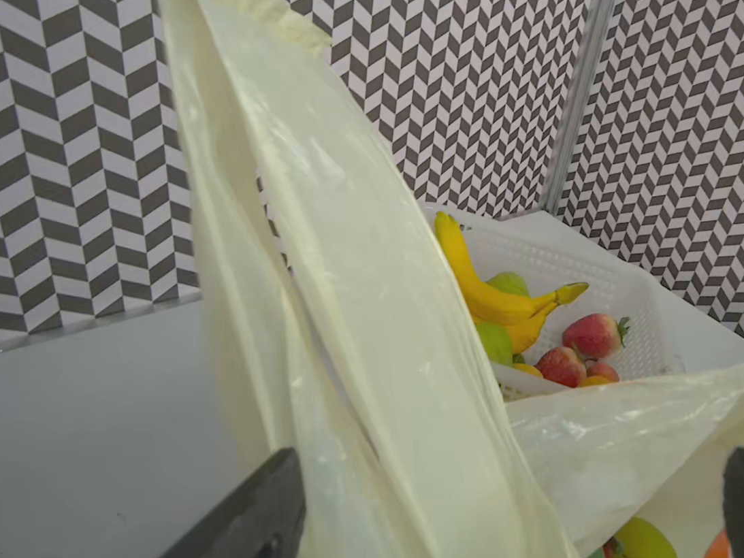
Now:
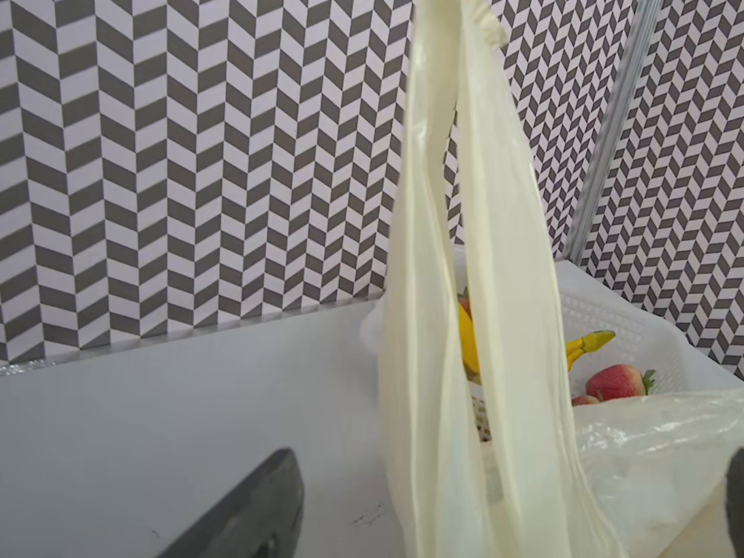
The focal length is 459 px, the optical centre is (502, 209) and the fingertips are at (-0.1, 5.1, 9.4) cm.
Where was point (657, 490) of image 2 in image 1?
[617, 479]
